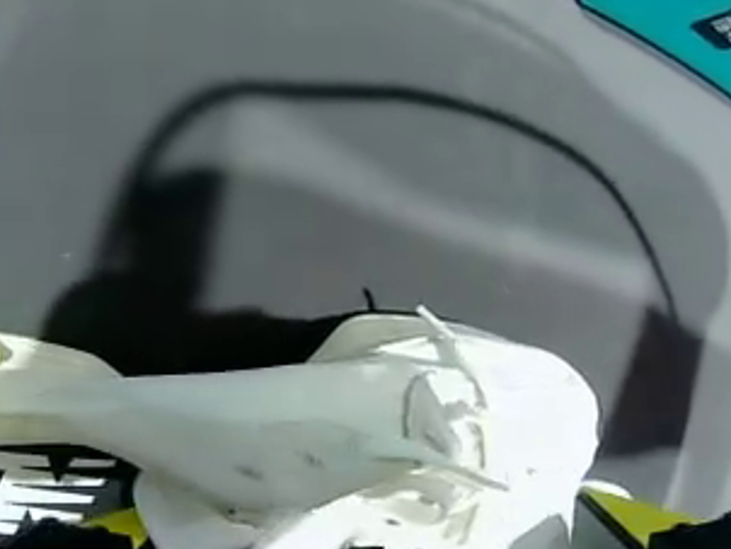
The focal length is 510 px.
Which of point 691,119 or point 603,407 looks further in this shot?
point 691,119

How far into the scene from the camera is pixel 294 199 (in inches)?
8.19

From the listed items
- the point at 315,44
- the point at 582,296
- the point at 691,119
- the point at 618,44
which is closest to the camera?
the point at 315,44

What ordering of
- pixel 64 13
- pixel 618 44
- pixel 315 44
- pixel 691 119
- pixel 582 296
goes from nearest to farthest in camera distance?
pixel 64 13, pixel 315 44, pixel 582 296, pixel 618 44, pixel 691 119

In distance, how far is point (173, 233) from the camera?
18.7cm

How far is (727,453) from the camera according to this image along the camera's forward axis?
1.193 ft

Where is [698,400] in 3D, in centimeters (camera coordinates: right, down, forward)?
(26.3, 9.6, 33.6)

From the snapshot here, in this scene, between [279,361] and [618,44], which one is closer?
[279,361]

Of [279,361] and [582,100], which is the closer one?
[279,361]

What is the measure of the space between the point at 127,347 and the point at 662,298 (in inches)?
12.79

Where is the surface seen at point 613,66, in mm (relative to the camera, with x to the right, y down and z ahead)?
(168, -147, 305)

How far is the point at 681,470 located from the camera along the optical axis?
1.069ft

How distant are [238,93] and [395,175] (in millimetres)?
78

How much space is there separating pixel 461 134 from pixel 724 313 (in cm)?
29.8

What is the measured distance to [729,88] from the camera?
0.372 metres

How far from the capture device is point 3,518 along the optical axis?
0.116 meters

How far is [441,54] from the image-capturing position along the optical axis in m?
0.243

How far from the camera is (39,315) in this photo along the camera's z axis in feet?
0.536

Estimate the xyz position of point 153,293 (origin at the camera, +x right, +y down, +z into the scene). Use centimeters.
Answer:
(-8.0, 0.6, 18.3)

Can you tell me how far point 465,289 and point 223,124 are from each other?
133 millimetres

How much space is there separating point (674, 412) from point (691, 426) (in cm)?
3.5

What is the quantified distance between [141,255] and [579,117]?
0.830 ft

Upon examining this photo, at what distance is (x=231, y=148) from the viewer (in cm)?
19.8
